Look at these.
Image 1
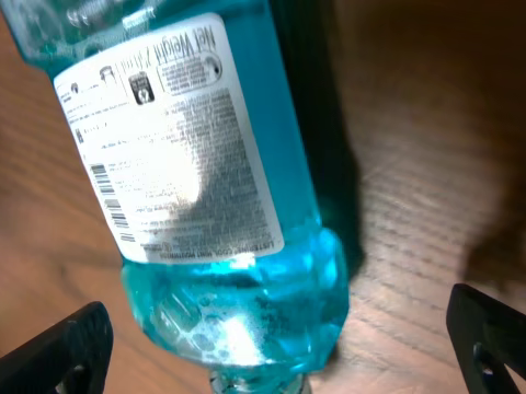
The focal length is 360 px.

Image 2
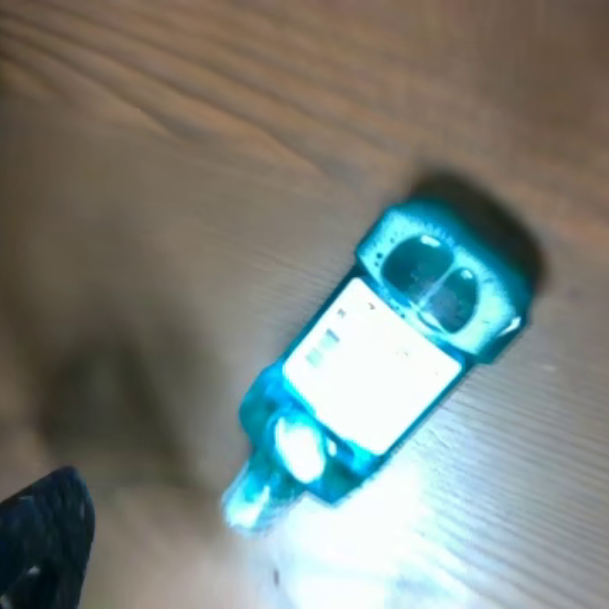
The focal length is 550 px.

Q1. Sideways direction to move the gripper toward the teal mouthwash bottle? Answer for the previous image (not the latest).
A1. left

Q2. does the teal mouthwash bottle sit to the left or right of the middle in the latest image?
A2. right

